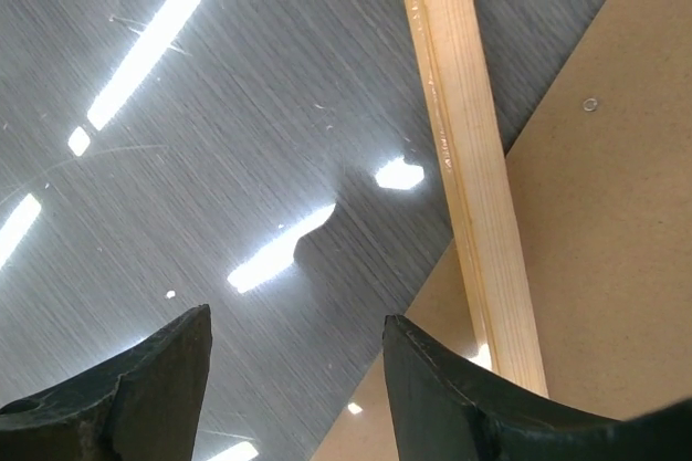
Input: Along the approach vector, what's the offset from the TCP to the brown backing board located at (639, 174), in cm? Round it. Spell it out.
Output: five centimetres
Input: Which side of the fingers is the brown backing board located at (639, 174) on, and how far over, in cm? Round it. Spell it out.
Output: right: twelve centimetres
